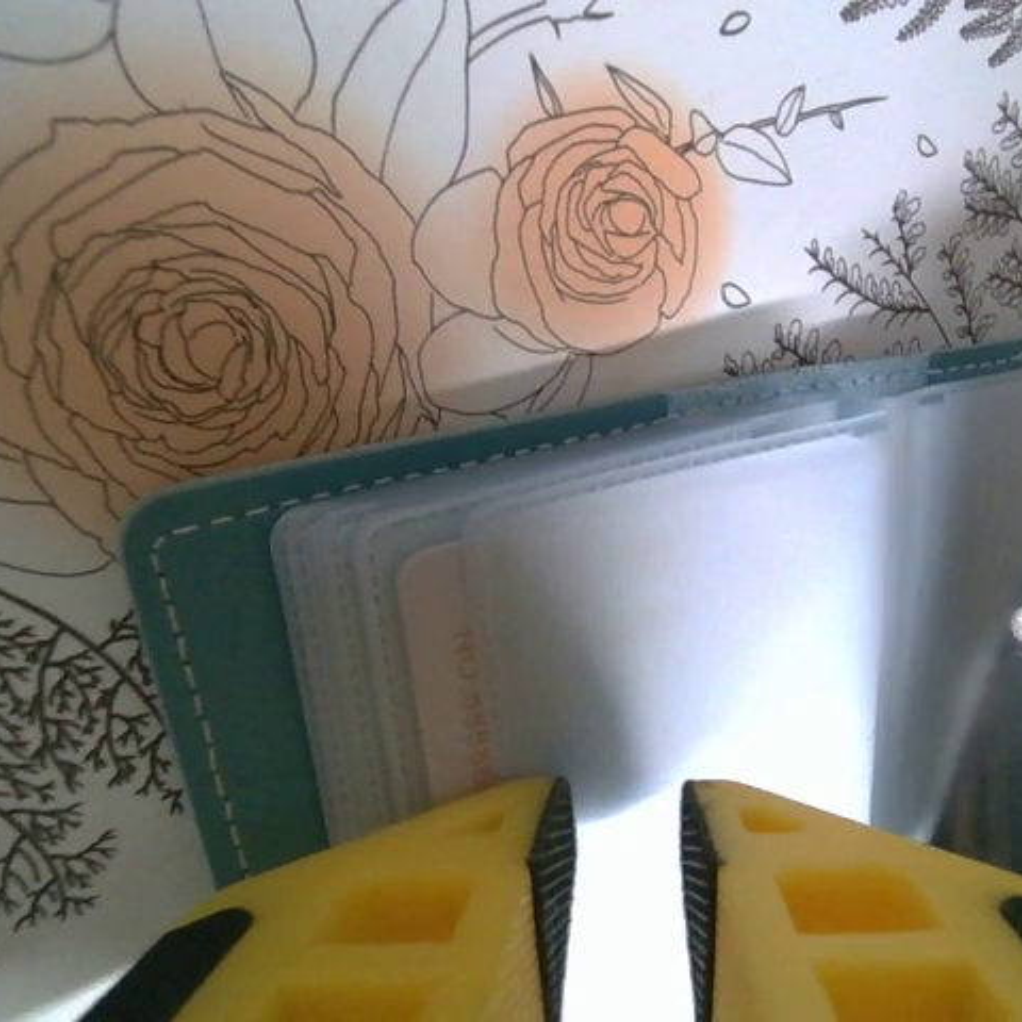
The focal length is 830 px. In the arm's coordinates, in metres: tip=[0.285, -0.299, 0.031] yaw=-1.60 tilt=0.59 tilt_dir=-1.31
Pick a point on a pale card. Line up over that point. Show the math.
Pale card: at (454, 682)
Spot straight below the gripper: (601, 792)
Offset right in the picture ≈ -0.017 m
Offset up in the picture ≈ 0.020 m
Picture right, in the arm's axes = (cos(yaw), sin(yaw)) = (cos(-1.60), sin(-1.60)) = (-0.029, -1.000)
Picture up, in the arm's axes = (-sin(yaw), cos(yaw)) = (1.000, -0.029)
Move = offset right × picture right + offset up × picture up = -0.017 × (-0.029, -1.000) + 0.020 × (1.000, -0.029) = (0.020, 0.016) m
Goal = tip + move = (0.285, -0.299) + (0.020, 0.016) = (0.305, -0.283) m
Distance to move = √(0.020² + 0.016²) = 0.026 m
Lined up before the move (within 0.02 m)? 0.026 ≥ 0.02, so no
